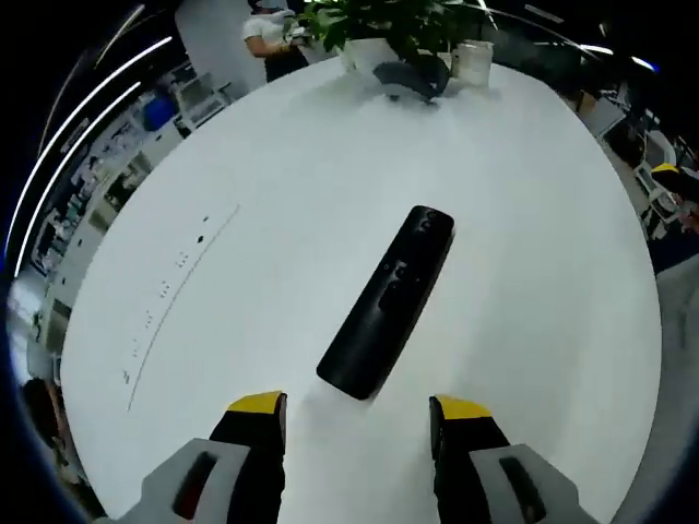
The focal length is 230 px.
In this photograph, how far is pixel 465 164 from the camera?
22.1 cm

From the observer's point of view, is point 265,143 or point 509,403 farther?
point 265,143

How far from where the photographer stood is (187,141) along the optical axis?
17.36 inches

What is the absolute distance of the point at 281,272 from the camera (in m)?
0.185

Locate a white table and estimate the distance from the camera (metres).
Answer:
(524, 218), 0.180 metres

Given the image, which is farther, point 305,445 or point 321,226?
point 321,226

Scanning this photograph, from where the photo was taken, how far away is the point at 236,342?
16.2 cm

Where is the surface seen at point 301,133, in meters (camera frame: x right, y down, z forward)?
(-0.090, -0.222, 0.293)

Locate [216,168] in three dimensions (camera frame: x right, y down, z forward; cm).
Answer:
(-23.8, -18.4, 29.4)

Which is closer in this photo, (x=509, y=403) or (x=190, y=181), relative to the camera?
(x=509, y=403)

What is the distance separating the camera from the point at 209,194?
10.29 inches

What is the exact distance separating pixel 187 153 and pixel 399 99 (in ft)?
1.643

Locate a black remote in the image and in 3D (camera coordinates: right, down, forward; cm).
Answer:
(386, 302), at (1.6, 1.5, 14.7)

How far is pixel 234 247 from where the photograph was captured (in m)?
0.206

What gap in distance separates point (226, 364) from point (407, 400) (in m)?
0.140

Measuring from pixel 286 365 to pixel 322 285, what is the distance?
6.5cm

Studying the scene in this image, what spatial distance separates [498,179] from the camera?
20.6 cm

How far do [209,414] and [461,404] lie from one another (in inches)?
7.26

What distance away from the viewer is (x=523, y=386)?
12.0 centimetres
